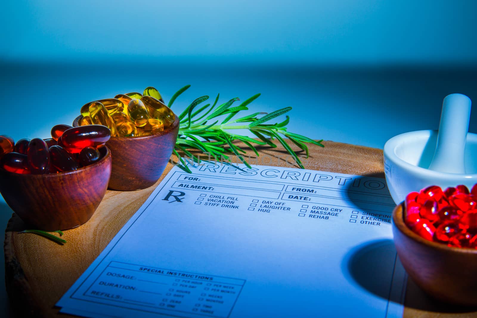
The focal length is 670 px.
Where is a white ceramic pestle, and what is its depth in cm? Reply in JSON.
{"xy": [452, 135], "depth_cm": 32.5}
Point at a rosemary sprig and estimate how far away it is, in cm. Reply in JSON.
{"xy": [221, 132], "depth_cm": 40.5}
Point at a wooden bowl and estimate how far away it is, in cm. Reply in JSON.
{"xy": [139, 158], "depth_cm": 34.4}
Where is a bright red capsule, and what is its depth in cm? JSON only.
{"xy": [84, 137], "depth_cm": 30.7}
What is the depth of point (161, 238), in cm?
31.6
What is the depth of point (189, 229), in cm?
32.4
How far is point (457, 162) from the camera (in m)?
0.325
